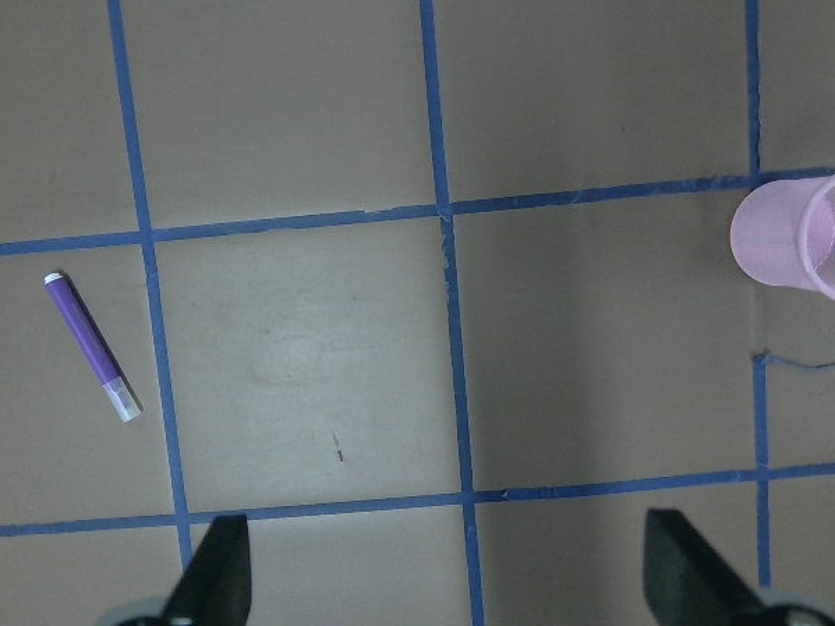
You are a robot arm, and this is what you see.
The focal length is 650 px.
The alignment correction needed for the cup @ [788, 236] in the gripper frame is 24.4 cm right and 6.5 cm up.
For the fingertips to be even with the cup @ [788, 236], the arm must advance 27.2 cm.
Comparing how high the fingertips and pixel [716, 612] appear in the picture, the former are higher.
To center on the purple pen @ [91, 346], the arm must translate left.
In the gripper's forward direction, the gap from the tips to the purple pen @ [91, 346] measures 36.3 cm.
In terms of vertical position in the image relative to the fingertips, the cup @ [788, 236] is further up.
